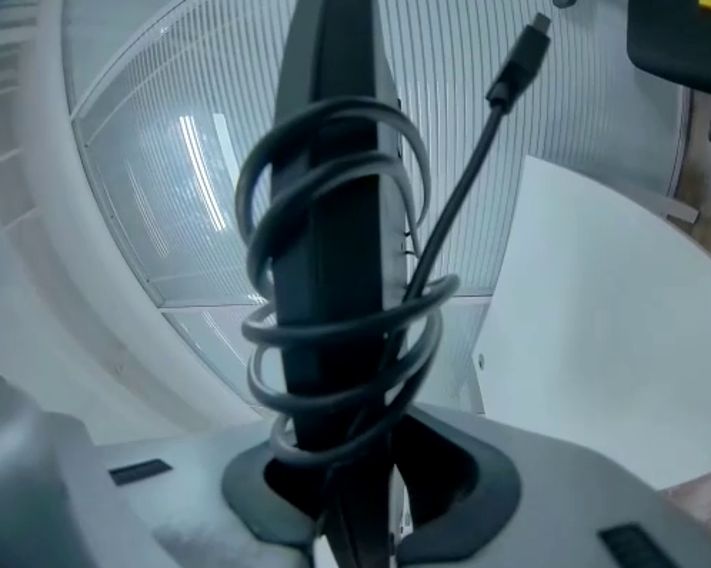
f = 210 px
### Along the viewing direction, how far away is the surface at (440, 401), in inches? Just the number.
44.0

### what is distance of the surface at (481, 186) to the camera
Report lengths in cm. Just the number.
45.3

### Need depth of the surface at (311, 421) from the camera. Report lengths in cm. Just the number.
6.6

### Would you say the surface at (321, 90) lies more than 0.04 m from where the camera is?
Yep

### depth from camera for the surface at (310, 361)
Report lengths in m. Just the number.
0.063

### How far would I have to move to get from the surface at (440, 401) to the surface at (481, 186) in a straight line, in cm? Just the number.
117.0

